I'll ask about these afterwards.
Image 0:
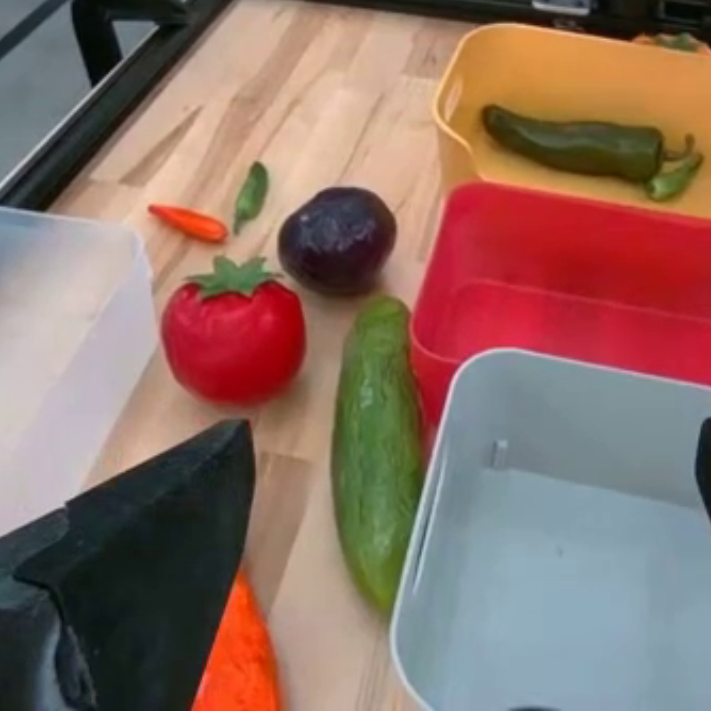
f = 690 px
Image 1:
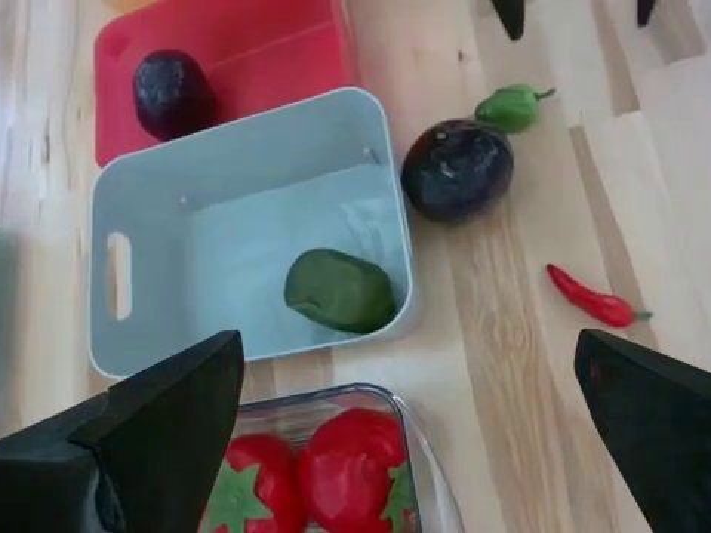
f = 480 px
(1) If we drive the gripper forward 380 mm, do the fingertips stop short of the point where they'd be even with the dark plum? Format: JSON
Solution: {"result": false}
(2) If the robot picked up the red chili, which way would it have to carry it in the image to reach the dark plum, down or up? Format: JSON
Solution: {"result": "up"}
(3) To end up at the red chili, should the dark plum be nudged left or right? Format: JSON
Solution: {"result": "right"}
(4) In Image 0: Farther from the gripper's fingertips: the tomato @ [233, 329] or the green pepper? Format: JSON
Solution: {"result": "green pepper"}
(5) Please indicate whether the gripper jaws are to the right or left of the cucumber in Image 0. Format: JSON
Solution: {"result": "right"}
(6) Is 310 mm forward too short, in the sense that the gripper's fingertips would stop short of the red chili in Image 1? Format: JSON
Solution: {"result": false}
